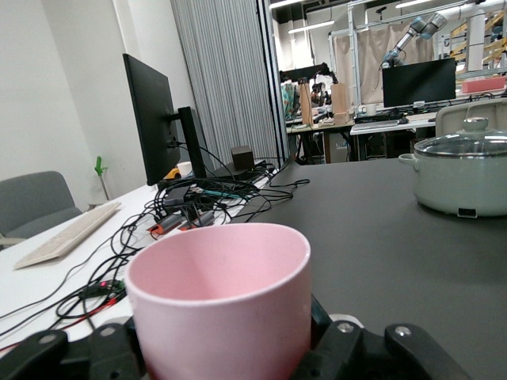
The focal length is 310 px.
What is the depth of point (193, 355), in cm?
9.0
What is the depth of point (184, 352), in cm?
9.0
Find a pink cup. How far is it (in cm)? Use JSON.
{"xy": [220, 334], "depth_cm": 8.8}
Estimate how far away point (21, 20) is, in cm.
209.6
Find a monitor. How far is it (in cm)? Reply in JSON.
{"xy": [426, 82], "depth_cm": 249.4}
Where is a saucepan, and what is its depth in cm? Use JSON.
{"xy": [460, 166], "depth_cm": 60.7}
